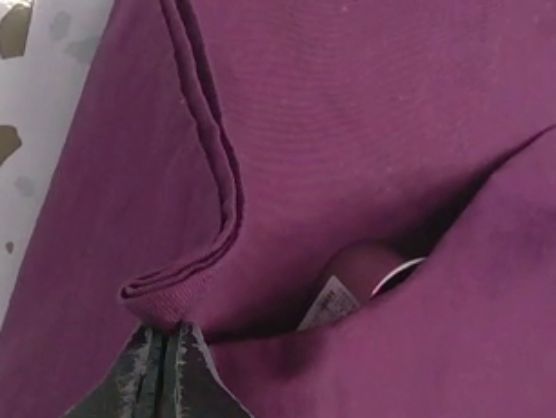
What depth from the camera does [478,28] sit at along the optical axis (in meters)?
0.352

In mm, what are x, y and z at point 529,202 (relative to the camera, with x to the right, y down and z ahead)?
(136, -3, 398)

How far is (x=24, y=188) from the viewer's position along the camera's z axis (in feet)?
0.883

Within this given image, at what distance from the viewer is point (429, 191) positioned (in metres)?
0.371

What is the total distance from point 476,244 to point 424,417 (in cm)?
8.9

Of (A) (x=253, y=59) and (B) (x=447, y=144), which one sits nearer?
(A) (x=253, y=59)

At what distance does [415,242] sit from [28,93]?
21.2 cm

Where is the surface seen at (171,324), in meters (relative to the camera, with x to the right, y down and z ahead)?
(-0.021, 0.022, 0.137)

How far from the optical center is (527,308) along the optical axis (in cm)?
38.3

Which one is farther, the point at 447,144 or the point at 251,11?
the point at 447,144

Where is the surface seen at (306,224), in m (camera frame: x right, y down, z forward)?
(0.013, 0.007, 0.338)

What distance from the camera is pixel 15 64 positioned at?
0.831ft

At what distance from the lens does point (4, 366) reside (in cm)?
27.0

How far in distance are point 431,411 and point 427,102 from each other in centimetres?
15.2

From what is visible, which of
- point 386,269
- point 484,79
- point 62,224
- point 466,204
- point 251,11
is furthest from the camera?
point 466,204

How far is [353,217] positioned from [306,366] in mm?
79

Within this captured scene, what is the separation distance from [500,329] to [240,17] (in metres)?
0.206

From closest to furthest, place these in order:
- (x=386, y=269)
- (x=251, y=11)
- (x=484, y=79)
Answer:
1. (x=251, y=11)
2. (x=386, y=269)
3. (x=484, y=79)

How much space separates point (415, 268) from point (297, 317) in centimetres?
6.2

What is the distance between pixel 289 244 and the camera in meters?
0.337

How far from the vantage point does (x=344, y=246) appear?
1.163 ft

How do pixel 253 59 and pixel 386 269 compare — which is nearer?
pixel 253 59

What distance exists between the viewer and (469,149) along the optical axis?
1.232ft
